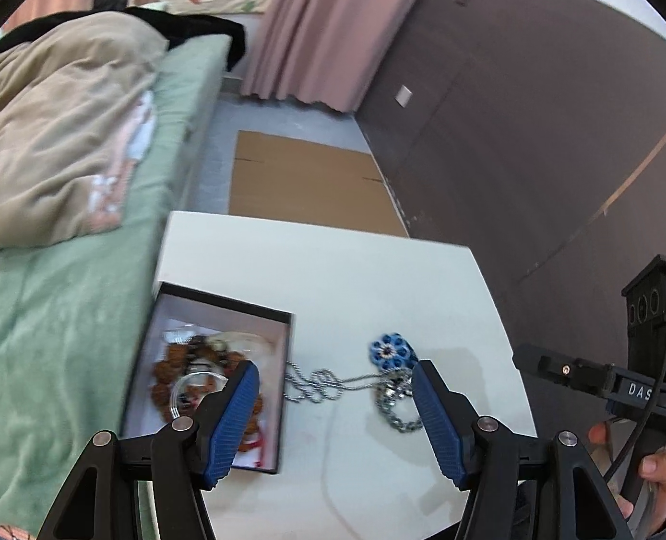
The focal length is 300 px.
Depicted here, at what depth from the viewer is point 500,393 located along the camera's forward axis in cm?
30.7

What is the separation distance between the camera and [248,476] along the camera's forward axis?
0.18m

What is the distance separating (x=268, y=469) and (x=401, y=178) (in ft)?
4.08

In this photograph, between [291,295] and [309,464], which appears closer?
[309,464]

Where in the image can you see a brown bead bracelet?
(162,378)

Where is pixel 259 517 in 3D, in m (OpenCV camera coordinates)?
(-0.056, 0.186, 0.159)

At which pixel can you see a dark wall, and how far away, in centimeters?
[524,145], 66.0 centimeters

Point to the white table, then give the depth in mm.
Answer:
(332,261), 337 mm

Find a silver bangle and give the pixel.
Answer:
(193,378)

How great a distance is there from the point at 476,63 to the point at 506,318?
892 millimetres

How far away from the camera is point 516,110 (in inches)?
26.29

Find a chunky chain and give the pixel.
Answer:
[398, 418]

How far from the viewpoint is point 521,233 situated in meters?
0.68

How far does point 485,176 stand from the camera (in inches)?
31.69

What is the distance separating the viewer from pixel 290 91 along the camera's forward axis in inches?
56.16

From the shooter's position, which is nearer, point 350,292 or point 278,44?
point 350,292

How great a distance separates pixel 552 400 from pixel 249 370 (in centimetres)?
76.3

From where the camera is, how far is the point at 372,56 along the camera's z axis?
1.27 metres

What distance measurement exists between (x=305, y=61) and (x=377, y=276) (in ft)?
4.81

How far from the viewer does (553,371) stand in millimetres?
137

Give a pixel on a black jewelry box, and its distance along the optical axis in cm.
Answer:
(224, 300), 20.2 cm

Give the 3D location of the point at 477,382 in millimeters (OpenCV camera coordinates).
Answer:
(174, 133, 307)

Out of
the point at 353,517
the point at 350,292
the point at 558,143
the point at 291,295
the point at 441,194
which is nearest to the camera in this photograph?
the point at 353,517
